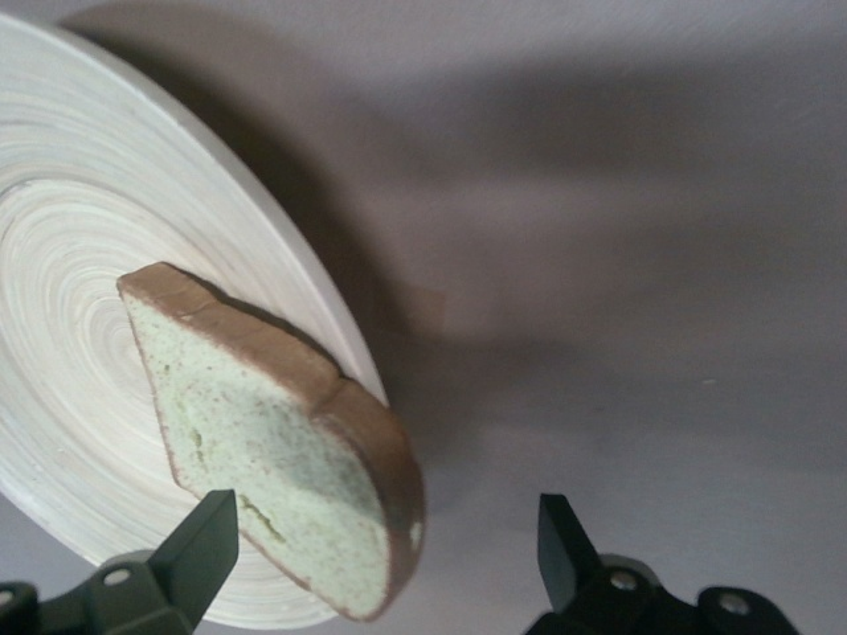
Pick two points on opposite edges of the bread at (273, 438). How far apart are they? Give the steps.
Actual size ≈ 14.3 cm
Opposite edges: (130, 318), (417, 558)
Apparent size = √((417 - 130)² + (558 - 318)²) = 374 px
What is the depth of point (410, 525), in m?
0.164
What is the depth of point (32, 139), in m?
0.192
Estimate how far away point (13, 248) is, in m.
0.237
